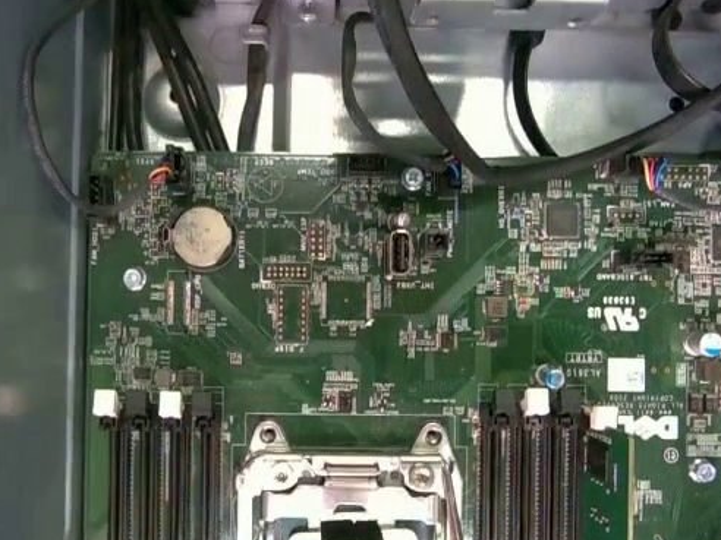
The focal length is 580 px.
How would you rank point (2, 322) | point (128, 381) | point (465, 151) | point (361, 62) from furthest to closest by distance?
point (361, 62) → point (128, 381) → point (465, 151) → point (2, 322)

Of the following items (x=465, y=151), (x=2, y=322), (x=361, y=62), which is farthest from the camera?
(x=361, y=62)

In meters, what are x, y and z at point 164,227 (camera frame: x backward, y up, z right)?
(-0.190, 0.014, -0.065)

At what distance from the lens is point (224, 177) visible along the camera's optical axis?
0.199 metres

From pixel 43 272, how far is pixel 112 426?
0.171 ft

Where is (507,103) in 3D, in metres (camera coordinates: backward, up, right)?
(-0.221, 0.061, 0.054)

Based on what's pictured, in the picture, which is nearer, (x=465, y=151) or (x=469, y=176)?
(x=465, y=151)

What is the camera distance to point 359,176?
20.2 cm

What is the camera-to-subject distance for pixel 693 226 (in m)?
0.209

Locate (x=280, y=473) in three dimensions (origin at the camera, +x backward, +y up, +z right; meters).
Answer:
(-0.186, -0.067, -0.026)

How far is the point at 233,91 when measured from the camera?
8.61 inches

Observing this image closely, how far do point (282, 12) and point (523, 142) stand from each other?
0.330ft

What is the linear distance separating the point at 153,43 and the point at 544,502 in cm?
21.5

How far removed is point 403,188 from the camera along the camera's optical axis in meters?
0.203

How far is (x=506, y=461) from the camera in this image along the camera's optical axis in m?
0.195

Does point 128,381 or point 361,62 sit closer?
point 128,381

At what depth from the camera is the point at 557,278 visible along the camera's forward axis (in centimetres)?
20.4

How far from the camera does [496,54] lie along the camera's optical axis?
22.3 centimetres

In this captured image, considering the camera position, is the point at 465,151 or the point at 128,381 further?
the point at 128,381

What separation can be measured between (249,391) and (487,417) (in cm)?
8.0

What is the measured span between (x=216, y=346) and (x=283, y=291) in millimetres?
29

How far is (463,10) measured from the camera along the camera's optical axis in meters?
0.128

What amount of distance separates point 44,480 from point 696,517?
214 millimetres
